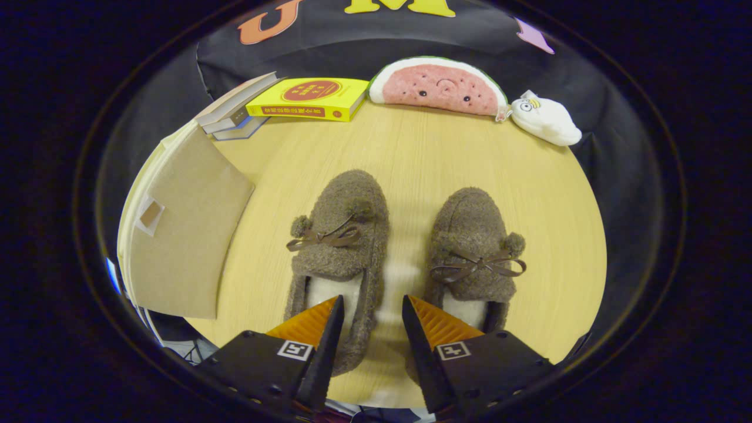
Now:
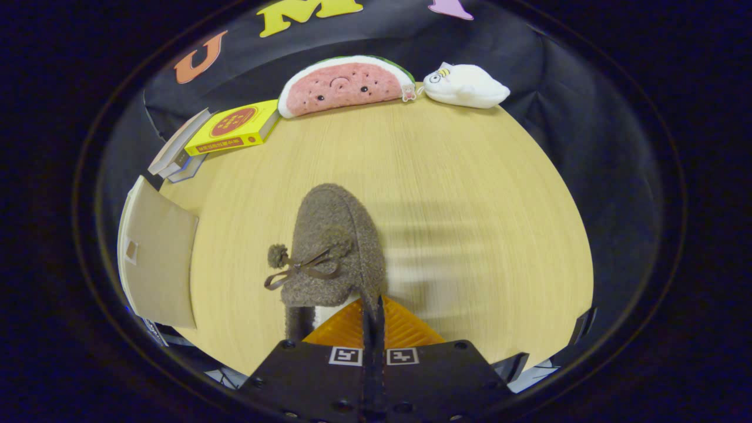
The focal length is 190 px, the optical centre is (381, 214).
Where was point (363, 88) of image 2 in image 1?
[466, 97]
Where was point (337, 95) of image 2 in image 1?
[440, 96]
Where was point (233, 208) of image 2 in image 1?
[313, 186]
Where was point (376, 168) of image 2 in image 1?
[483, 182]
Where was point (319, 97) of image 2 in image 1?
[421, 93]
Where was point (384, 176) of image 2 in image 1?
[490, 192]
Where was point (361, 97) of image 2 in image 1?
[460, 105]
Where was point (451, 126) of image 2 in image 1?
[532, 156]
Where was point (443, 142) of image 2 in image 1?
[529, 171]
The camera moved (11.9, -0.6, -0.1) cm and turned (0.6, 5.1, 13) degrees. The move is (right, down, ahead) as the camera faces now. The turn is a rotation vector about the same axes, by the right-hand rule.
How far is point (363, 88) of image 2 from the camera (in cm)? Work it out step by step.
In image 1: (466, 97)
Lens distortion: too large to triangulate
Estimated depth ≈ 30.1 cm
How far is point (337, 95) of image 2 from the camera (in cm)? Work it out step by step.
In image 1: (440, 96)
Lens distortion: too large to triangulate
Estimated depth ≈ 30.8 cm
